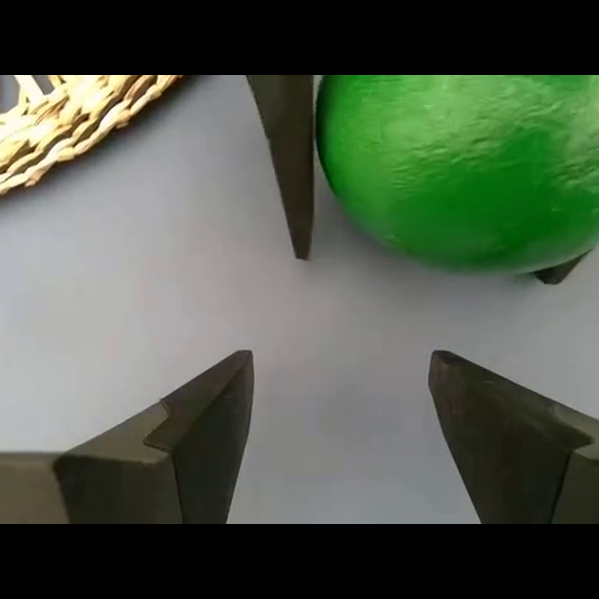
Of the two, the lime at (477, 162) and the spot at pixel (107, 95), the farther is the spot at pixel (107, 95).
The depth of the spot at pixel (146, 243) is 14.2 cm.
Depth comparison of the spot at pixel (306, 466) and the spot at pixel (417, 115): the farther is the spot at pixel (306, 466).
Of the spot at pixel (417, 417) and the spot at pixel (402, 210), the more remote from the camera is the spot at pixel (417, 417).
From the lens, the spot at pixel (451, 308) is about 13.0 cm away.
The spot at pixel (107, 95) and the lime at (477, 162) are 13.5 cm apart.
